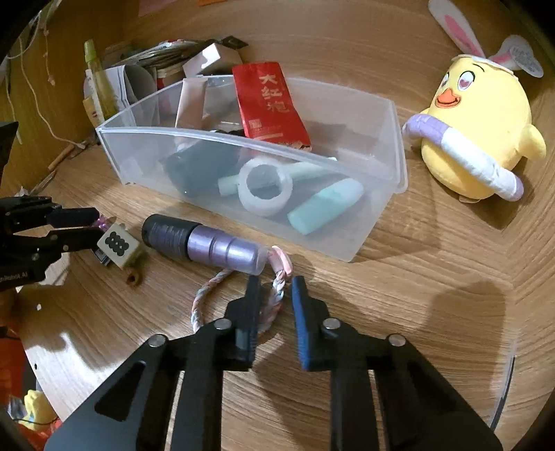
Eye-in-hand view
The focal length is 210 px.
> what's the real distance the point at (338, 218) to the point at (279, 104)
About 149 mm
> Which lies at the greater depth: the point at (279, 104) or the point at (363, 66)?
The point at (363, 66)
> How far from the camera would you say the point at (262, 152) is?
About 100 mm
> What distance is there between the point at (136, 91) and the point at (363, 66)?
About 355 mm
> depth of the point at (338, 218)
About 114 mm
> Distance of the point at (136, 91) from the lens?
About 235 mm
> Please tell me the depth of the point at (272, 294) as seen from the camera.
About 120 mm
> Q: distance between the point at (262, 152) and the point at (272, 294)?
About 78 mm
